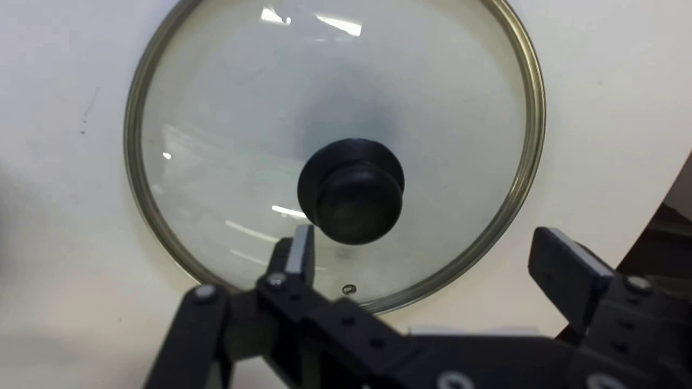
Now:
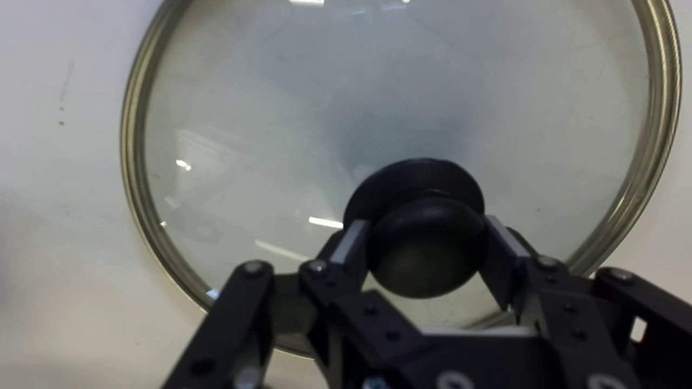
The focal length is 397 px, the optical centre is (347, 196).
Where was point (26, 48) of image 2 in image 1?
[64, 77]
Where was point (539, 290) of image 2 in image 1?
on the gripper
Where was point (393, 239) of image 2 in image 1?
moved
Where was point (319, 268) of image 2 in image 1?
on the gripper
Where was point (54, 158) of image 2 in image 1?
[73, 160]
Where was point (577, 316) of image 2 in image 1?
on the gripper
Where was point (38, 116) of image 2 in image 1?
[64, 127]
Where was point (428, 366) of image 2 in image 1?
on the gripper
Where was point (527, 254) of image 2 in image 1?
on the gripper
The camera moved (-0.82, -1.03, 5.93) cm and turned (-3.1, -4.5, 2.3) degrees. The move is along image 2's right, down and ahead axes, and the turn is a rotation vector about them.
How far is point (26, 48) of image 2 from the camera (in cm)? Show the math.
Match in image 1: (64, 77)
Lens distortion: small
Without the rotation = (64, 77) rotated by (3.1, 4.5, -2.3) degrees = (100, 71)
Parallax in x = 100 − 26 = 74 px
Pixels from centre = 100 − 347 = -247 px
Depth = (focal length × move right − pixels from centre × move ahead) / parallax = (397 × (-0.82) − (-247) × 5.93) / 74 = (-325.54 − (-1464.71)) / 74 = 1139.17 / 74 = 15.4 cm
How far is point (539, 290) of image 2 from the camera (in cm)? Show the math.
Match in image 1: it moves with the camera, so can't triangulate
Depth by eye ≈ 10.4 cm
